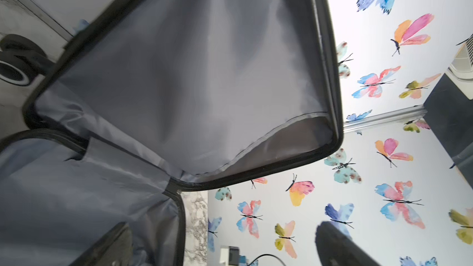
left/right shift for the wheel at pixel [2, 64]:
left: 30.7 cm
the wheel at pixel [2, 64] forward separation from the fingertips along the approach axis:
20.8 cm
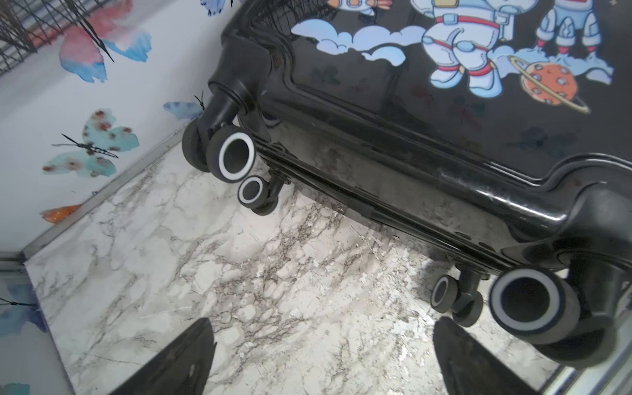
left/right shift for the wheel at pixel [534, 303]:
right: 16.3 cm
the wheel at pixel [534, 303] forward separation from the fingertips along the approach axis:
5.3 cm
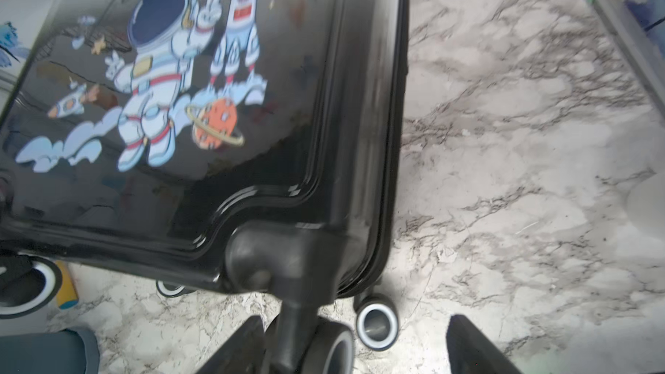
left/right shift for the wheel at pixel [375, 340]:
right: 3.2 cm
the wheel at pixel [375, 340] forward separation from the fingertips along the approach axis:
13.9 cm
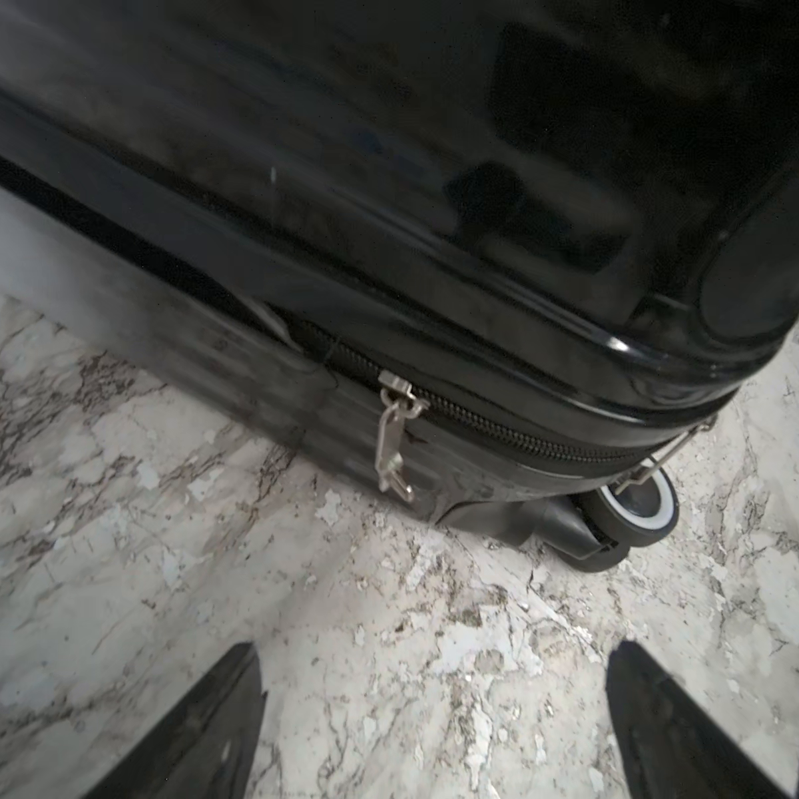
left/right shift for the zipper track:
left: 2.2 cm
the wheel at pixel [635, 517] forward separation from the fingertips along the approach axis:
10.0 cm
